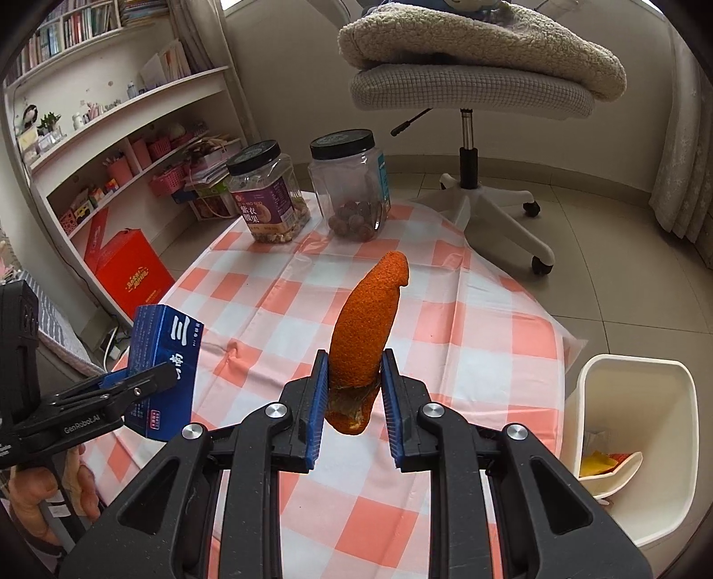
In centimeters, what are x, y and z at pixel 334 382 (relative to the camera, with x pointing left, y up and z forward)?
(0.9, -3.9, 11.1)

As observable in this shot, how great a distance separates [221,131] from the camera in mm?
1158

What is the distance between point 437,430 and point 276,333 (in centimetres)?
28.7

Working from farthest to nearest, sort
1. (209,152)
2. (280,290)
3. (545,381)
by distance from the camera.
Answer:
(209,152)
(280,290)
(545,381)

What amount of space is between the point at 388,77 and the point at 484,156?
2.917ft

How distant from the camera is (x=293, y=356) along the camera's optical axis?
30.2 centimetres

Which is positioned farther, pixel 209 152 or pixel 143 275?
pixel 209 152

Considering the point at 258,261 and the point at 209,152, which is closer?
the point at 258,261

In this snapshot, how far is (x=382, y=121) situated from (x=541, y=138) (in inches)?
27.54

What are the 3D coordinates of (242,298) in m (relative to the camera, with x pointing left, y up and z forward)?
(0.171, -0.013, 0.389)

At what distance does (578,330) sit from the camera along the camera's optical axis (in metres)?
0.492

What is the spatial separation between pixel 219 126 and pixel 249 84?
0.283 metres

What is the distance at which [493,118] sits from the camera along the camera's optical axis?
0.873 metres

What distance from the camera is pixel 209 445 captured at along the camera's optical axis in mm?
63

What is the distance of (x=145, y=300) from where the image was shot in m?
0.836

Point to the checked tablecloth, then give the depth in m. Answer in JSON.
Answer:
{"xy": [469, 321], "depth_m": 0.282}

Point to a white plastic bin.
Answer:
[635,384]

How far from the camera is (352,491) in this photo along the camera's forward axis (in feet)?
0.620

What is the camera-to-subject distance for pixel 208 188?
1.105 m
